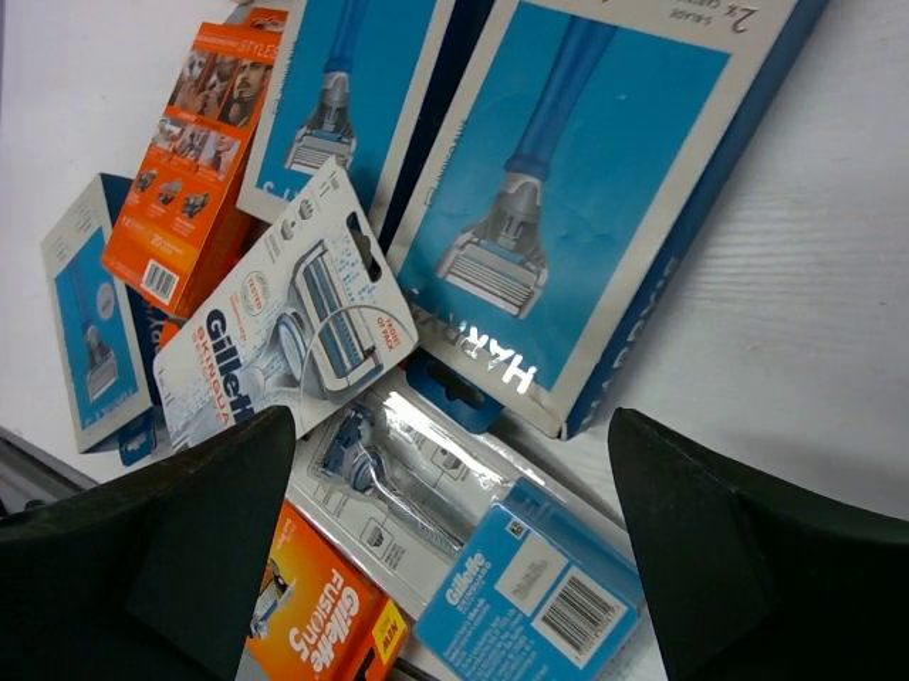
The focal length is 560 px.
(1) How far would my fingertips travel in a straight line to get to the blue pack at (541, 602)? Tell me briefly.
Solution: Close to 0.122 meters.
(2) Tell me whether the jaws would still fall short of the box at (601, 121) once pushed 0.087 meters along their axis. Reply YES or NO.
Solution: YES.
(3) How far must the end effector move forward until its tips are level with the orange pack at (175, 241)? Tell me briefly.
Solution: About 0.176 meters.
